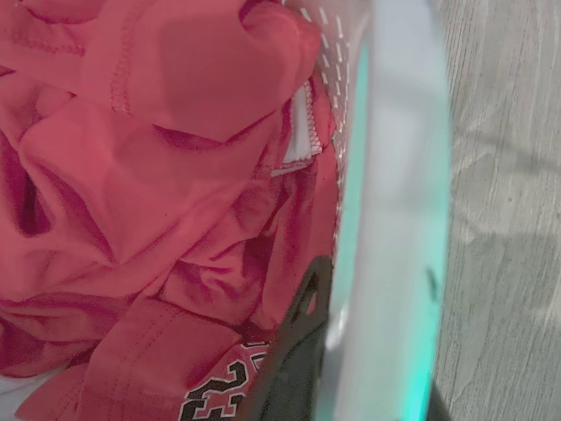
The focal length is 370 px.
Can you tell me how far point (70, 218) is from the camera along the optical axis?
0.590 feet

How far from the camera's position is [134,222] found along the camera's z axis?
0.171 metres

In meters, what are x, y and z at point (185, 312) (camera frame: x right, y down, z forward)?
(-0.046, 0.050, 0.190)

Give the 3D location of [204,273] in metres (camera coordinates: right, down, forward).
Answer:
(-0.037, 0.031, 0.191)

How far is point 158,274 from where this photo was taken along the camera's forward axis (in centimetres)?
18.7

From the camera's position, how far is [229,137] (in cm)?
15.6

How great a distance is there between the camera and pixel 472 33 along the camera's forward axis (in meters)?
0.197

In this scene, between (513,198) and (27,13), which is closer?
(27,13)

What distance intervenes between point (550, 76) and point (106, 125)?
23.2cm

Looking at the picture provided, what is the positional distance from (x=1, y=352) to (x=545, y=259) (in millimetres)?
307

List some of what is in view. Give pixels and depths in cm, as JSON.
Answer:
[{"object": "clothes", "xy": [88, 162], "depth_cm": 16.6}]

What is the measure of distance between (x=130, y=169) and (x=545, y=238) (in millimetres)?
223

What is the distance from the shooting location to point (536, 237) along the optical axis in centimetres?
19.7

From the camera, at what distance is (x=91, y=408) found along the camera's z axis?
0.180 m

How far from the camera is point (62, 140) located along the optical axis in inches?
6.68

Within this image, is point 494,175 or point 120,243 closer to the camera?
point 120,243

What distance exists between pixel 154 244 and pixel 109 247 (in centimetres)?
2.1

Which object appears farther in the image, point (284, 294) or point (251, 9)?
point (284, 294)
